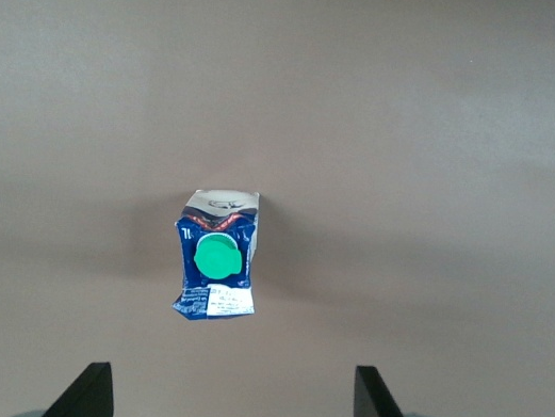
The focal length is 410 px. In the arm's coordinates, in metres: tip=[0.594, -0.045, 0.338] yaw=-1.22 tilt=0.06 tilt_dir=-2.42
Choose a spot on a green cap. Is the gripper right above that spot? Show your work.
Green cap: pixel (217, 258)
Where the gripper would land: (244, 267)
Gap right in the image ≈ -0.020 m
Gap up in the image ≈ 0.008 m
Image right, in the arm's axes = (cos(yaw), sin(yaw)) = (cos(-1.22), sin(-1.22)) = (0.344, -0.939)
Image up, in the arm's axes = (-sin(yaw), cos(yaw)) = (0.939, 0.344)
Move = gap right × image right + gap up × image up = -0.020 × (0.344, -0.939) + 0.008 × (0.939, 0.344) = (0.001, 0.022) m
Target = tip + move = (0.594, -0.045) + (0.001, 0.022) = (0.595, -0.023) m
Length of the move = √(0.001² + 0.022²) = 0.022 m
Lined up (within 0.02 m)? 0.022 ≥ 0.02, so no
